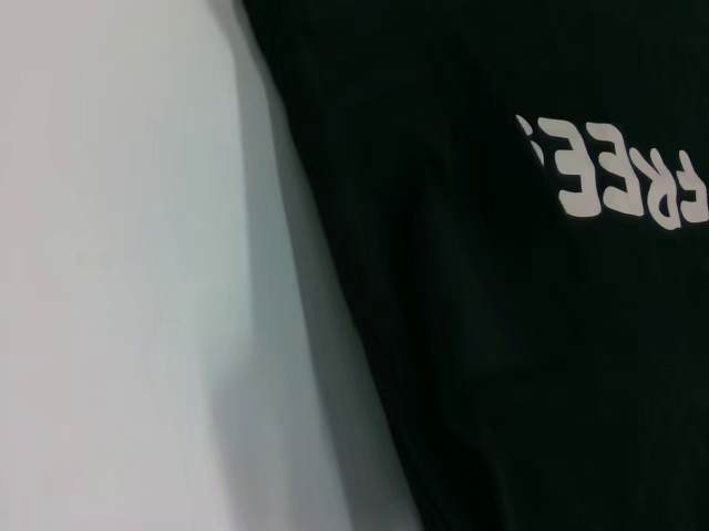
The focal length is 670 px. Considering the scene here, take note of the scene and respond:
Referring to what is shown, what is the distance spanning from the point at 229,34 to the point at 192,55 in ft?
0.068

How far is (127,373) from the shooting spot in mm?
184

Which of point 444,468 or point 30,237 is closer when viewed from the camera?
point 30,237

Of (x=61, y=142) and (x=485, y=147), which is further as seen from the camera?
(x=485, y=147)

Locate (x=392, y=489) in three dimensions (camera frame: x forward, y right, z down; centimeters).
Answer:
(21.9, 1.5, 7.2)

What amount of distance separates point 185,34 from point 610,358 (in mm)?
218

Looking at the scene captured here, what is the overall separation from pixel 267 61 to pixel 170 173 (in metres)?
0.066

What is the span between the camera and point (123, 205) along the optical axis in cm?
20.0

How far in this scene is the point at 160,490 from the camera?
0.178 metres

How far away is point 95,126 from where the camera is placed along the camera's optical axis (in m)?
0.203

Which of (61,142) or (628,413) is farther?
(628,413)

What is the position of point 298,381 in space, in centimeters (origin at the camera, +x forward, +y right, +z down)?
(21.3, -1.5, 3.5)

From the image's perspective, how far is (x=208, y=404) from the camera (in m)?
0.193

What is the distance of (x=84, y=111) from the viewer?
20.3cm

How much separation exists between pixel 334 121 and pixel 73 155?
94 millimetres

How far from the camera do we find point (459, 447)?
0.227 metres

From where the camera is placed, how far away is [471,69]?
31.4 cm
